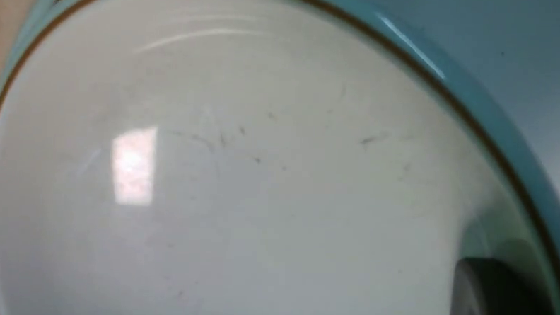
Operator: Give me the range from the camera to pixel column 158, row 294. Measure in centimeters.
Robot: Pixel column 158, row 294 sits about 14.7 cm away.
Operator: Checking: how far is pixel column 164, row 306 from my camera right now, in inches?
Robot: I'd estimate 5.8 in.
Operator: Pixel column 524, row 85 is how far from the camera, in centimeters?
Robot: 14.8 cm or so.
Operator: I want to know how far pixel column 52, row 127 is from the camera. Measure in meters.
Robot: Its depth is about 0.144 m.
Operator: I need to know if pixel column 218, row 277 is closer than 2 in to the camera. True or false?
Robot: False.
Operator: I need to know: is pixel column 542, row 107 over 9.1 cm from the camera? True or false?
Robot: True.
